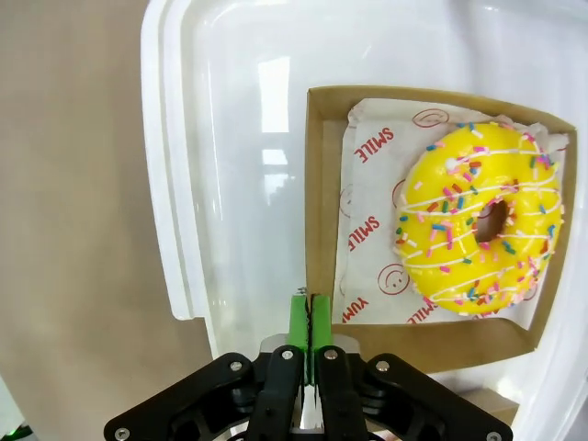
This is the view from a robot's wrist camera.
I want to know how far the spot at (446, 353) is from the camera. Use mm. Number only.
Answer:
157
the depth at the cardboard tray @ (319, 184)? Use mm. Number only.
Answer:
157
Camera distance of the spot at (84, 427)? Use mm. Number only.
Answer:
222
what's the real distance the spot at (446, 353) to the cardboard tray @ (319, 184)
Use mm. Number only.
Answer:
112
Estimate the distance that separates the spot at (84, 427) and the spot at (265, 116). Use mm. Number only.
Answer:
304
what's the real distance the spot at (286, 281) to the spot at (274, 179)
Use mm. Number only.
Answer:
53
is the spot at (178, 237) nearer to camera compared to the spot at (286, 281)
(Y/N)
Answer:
Y
